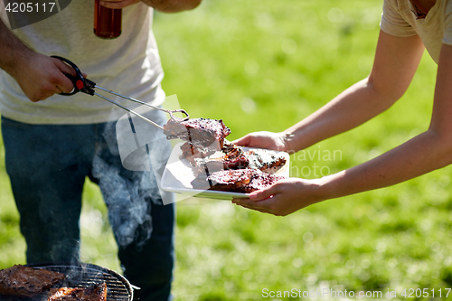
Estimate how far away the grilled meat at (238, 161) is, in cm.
321.0
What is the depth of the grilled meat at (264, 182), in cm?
314.7
